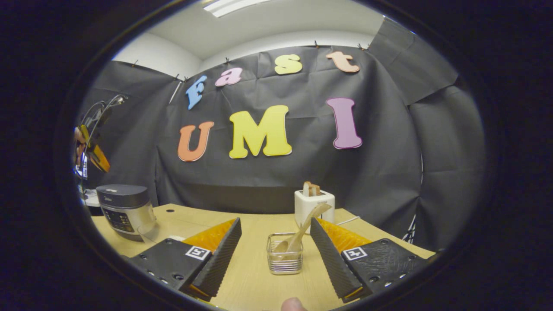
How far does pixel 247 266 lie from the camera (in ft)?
0.902

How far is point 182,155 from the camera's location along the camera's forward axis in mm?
897

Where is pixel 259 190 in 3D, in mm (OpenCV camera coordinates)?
(-83, 131, 739)

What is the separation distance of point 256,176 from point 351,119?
2.044ft

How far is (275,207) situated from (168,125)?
1225mm

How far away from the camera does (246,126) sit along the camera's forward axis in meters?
0.787

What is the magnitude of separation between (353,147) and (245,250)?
27.80 inches

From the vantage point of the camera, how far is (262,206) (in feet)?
2.426

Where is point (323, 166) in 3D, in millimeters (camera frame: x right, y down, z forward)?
(244, -15, 686)

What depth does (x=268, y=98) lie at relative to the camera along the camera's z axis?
776mm

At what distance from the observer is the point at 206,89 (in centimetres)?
93.6

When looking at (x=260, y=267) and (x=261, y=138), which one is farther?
(x=261, y=138)

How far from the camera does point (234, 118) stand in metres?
0.813

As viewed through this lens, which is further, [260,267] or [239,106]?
[239,106]

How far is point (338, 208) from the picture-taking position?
27.10 inches

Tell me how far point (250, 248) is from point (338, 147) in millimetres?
636

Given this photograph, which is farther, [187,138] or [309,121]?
[187,138]
